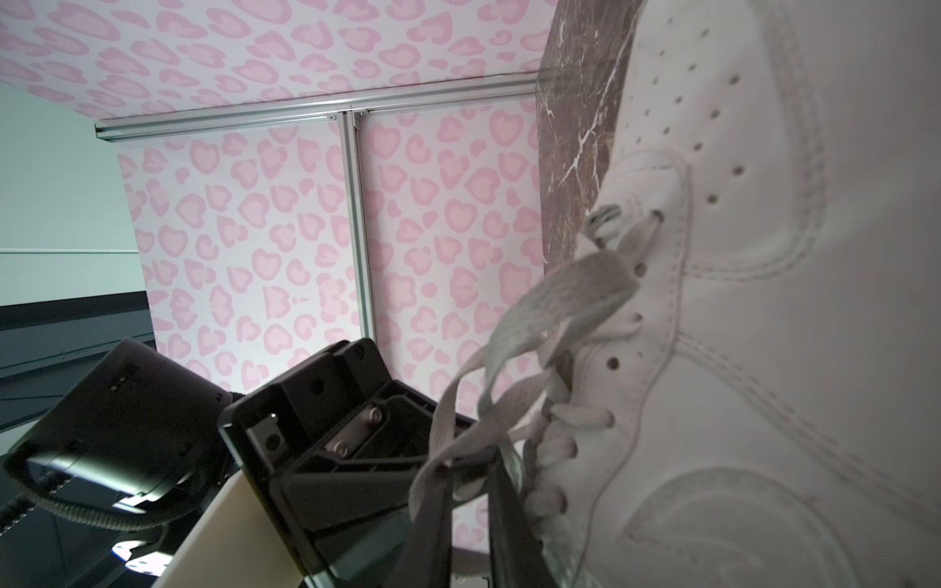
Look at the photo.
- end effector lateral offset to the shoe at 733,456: 56 mm right
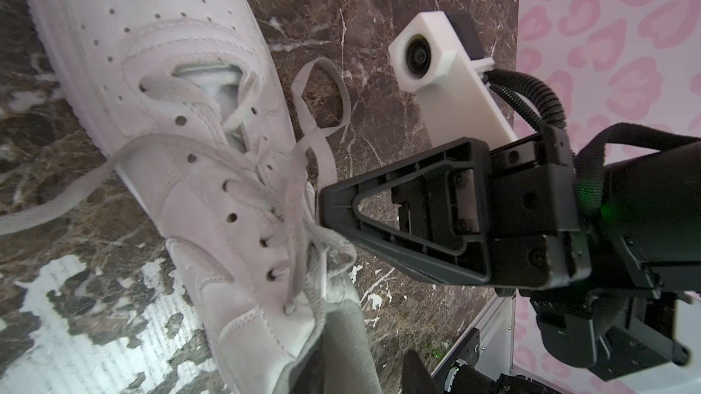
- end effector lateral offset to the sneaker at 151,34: 76 mm left
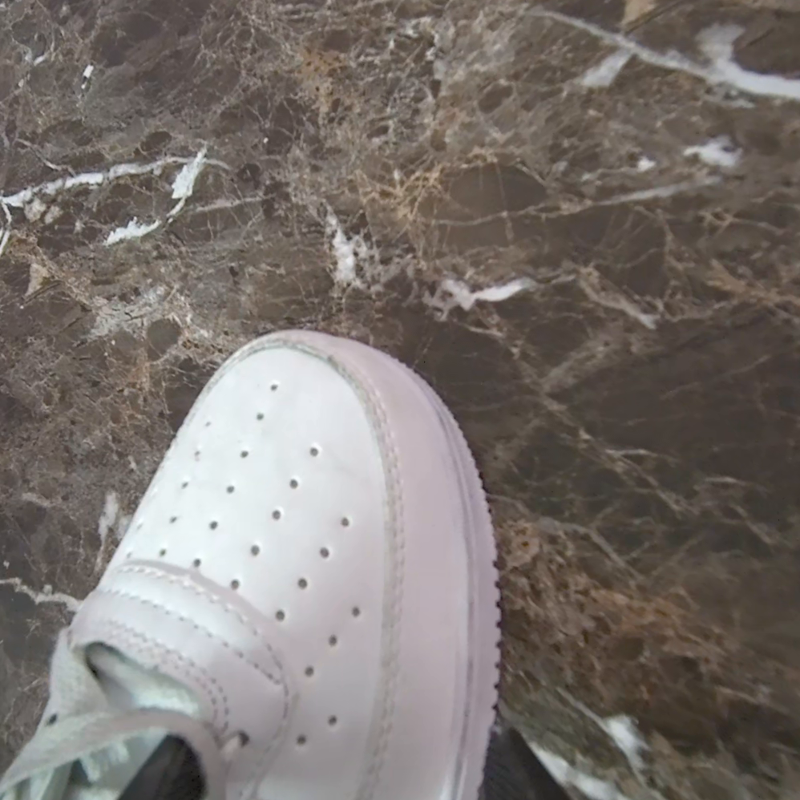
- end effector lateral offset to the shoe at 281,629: 10 mm left
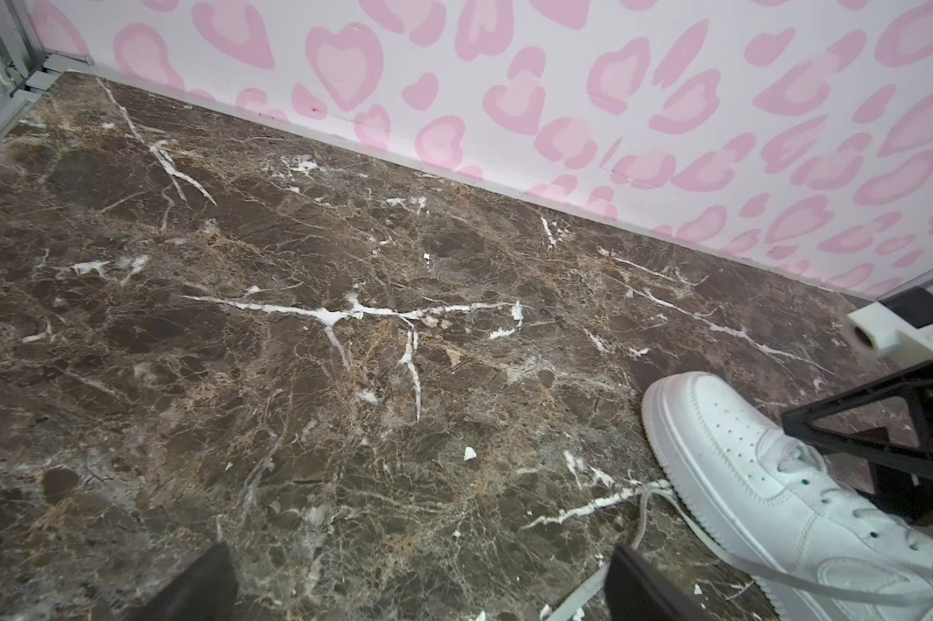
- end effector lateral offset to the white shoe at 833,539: 270 mm right
